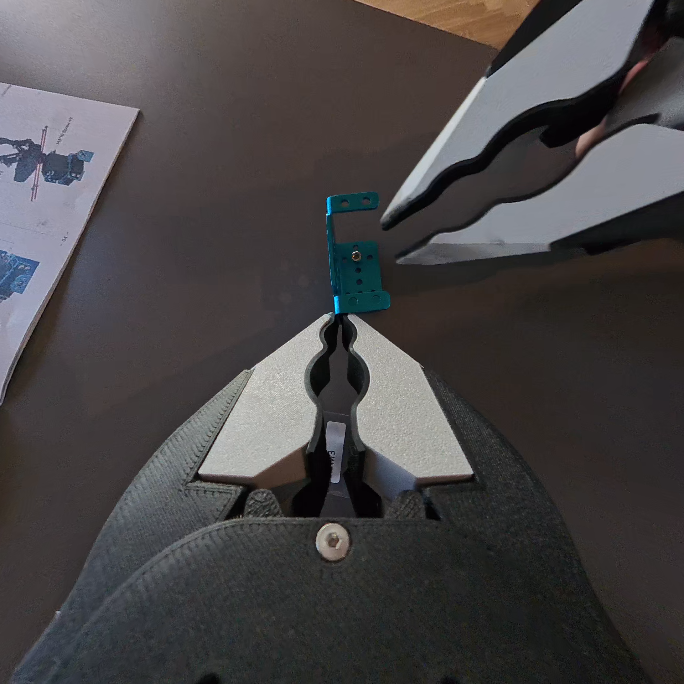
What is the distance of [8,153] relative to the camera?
20.1 cm

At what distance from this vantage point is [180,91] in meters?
0.20

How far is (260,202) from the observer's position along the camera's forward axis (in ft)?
0.60

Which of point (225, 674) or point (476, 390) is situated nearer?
point (225, 674)

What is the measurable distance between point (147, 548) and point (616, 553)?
0.637ft

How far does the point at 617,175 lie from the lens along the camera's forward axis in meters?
0.09

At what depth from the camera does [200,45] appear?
209 millimetres

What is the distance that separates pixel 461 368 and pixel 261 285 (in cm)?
12.4

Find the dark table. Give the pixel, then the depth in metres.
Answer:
(222,111), 0.197 metres

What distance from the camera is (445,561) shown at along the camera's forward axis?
0.05 m

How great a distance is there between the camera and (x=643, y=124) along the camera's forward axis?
0.289ft

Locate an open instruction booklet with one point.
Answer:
(55, 207)

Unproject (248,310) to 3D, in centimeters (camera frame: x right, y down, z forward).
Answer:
(-5.5, -1.9, 16.9)

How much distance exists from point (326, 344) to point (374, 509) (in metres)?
0.09

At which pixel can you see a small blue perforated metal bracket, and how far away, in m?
(356, 275), 0.161 m

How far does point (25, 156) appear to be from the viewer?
0.20 m

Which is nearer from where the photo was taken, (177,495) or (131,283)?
(177,495)

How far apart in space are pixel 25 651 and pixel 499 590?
0.23m

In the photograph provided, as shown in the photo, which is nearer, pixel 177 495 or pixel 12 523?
pixel 177 495

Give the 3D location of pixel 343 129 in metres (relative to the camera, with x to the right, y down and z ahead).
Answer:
(0.001, -0.140, 0.189)
